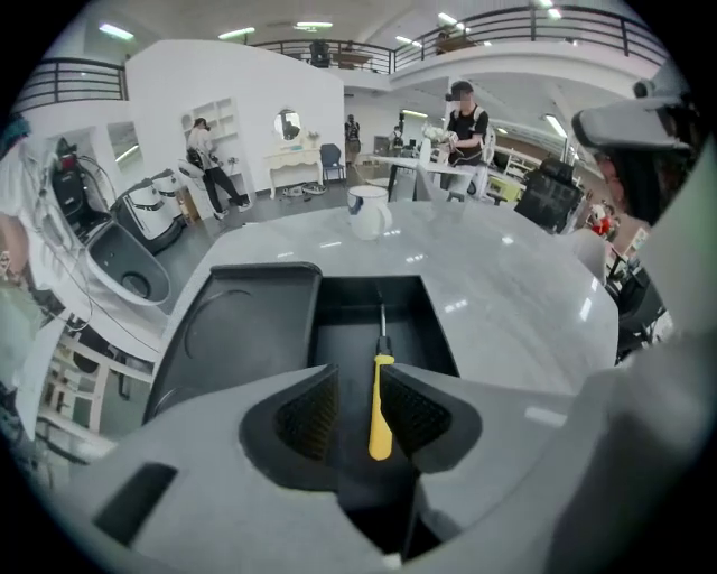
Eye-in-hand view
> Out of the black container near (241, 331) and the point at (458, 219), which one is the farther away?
The point at (458, 219) is farther.
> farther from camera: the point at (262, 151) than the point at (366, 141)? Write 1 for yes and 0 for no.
0
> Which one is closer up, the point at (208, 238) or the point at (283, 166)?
The point at (208, 238) is closer to the camera.
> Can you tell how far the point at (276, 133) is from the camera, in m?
Roughly 2.23 metres from the viewpoint.
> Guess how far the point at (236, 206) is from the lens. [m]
Its depth is about 2.51 metres.
